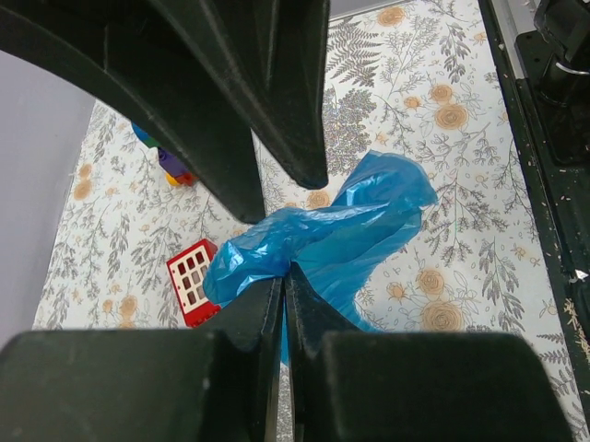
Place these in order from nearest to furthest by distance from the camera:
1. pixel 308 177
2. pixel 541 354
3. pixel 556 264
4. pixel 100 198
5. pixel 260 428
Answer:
1. pixel 260 428
2. pixel 308 177
3. pixel 541 354
4. pixel 556 264
5. pixel 100 198

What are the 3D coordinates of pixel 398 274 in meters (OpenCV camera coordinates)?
(0.127, 0.058, 0.415)

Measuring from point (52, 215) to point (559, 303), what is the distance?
0.750 meters

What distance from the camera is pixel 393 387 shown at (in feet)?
0.101

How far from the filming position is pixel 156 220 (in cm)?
55.9

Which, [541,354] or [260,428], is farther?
[541,354]

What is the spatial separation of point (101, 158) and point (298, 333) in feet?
2.252

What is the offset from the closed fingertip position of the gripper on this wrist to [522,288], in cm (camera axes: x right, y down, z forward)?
(24.4, 4.9, 22.1)

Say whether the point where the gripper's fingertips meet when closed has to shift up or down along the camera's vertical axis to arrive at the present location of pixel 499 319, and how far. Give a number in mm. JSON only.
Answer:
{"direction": "down", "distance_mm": 79}

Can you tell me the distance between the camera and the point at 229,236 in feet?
1.661

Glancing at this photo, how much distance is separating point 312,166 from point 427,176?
0.375m

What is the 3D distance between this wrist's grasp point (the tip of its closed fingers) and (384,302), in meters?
0.290

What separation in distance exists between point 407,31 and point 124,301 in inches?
22.88

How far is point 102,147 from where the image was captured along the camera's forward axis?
26.18 inches

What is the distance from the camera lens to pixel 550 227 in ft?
1.267

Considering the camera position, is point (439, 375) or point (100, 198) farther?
point (100, 198)

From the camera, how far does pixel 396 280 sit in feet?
1.355

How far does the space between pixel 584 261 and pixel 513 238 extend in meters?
0.067

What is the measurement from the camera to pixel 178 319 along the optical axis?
48.3cm

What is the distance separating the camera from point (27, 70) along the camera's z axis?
0.626 metres

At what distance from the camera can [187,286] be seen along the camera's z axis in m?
0.458

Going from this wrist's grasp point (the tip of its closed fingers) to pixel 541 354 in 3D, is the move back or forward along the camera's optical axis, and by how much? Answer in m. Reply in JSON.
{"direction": "forward", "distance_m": 0.195}

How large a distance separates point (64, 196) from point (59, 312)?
21.7 centimetres

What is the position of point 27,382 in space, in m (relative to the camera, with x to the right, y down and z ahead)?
(-0.022, 0.014, 0.031)

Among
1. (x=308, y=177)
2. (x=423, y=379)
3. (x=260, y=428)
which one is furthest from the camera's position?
(x=308, y=177)

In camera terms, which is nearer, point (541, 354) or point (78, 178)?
point (541, 354)

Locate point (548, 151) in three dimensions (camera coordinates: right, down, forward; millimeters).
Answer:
(303, -85, 414)
